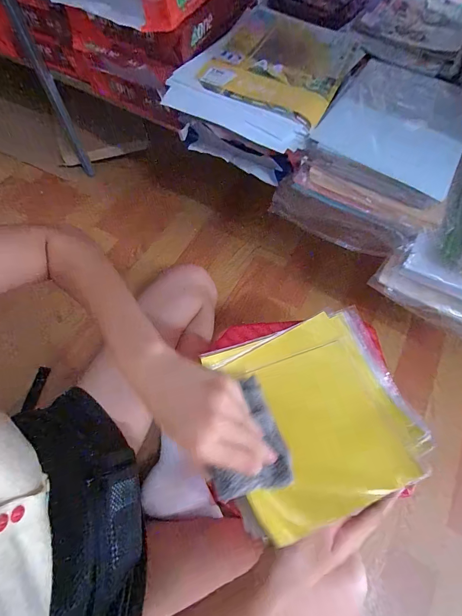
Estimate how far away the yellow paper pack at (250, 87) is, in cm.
48.7
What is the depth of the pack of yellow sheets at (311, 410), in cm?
35.4
